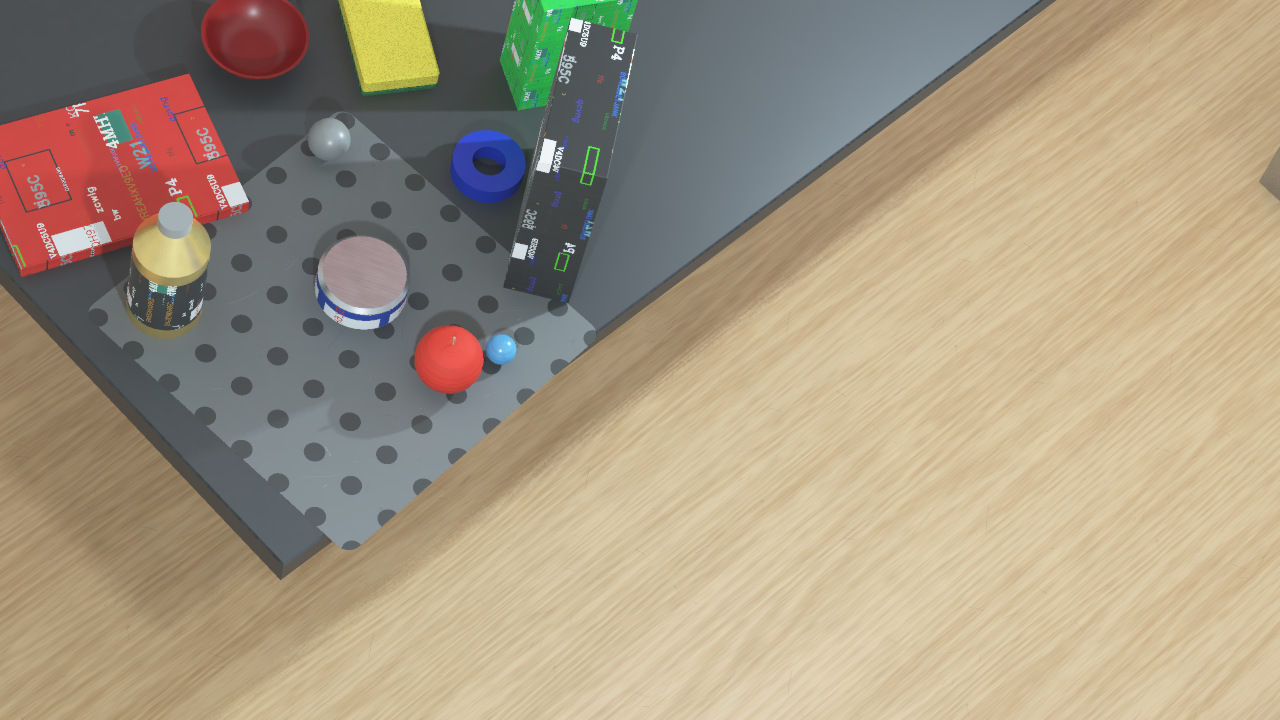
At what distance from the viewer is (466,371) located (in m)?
3.332

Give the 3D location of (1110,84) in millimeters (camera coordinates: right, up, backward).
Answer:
(585, 343, -4621)

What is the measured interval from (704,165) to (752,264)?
85.0 centimetres

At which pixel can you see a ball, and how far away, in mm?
(329, 139), 3443 mm

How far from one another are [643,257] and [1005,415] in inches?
38.49

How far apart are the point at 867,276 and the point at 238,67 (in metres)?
1.130

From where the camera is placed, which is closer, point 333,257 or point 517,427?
point 333,257

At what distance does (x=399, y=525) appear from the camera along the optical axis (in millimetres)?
4134

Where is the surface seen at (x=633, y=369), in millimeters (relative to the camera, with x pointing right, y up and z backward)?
(-8, -11, -4290)

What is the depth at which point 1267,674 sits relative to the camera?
4.235 meters

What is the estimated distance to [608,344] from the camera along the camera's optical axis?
4.301m

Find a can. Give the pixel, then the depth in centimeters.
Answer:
(362, 282), 337.3 centimeters

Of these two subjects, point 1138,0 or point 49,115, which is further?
point 1138,0

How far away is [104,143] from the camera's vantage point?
342.2cm

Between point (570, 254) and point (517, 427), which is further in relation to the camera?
point (517, 427)

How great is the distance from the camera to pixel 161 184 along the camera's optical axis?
3.411 metres

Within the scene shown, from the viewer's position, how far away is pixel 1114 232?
450.9cm

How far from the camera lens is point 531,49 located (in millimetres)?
3461

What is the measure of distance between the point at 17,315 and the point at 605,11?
40.90 inches
